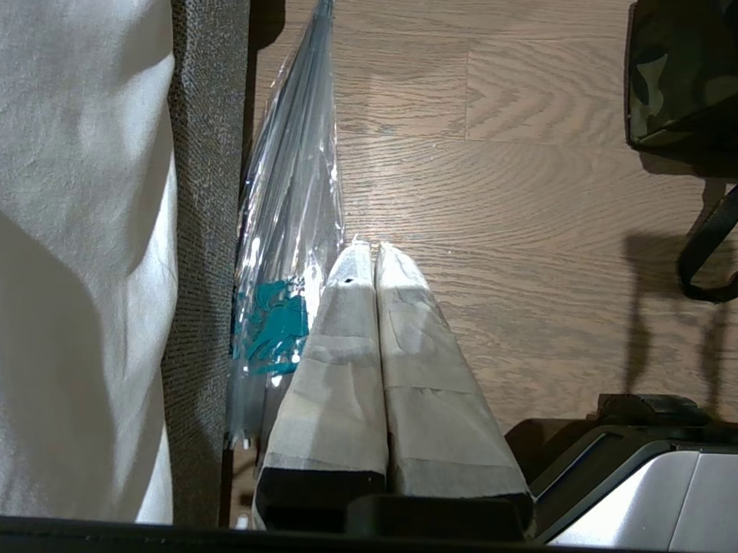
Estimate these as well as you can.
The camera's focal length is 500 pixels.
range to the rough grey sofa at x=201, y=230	0.351 m
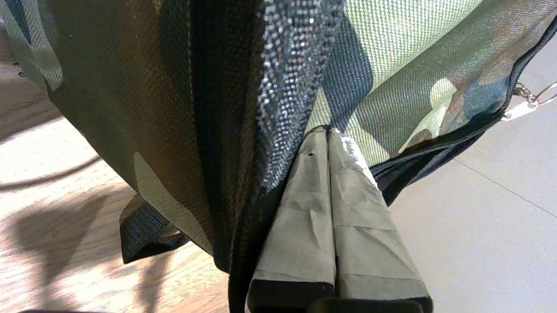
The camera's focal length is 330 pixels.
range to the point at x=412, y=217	0.764 m
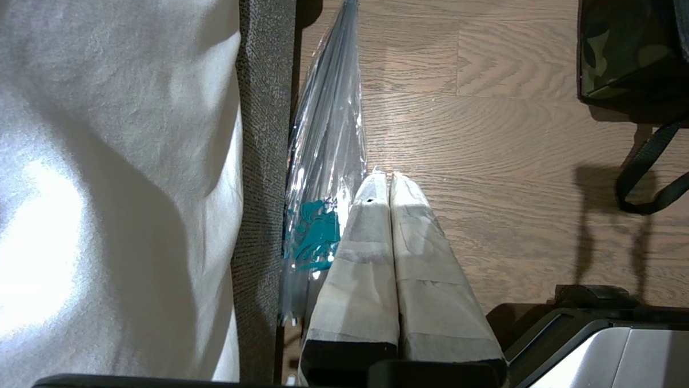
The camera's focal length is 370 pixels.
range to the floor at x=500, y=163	0.614 m
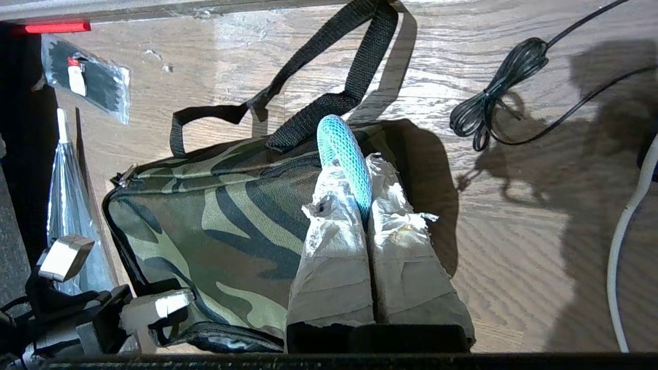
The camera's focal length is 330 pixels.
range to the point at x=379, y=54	0.353 m
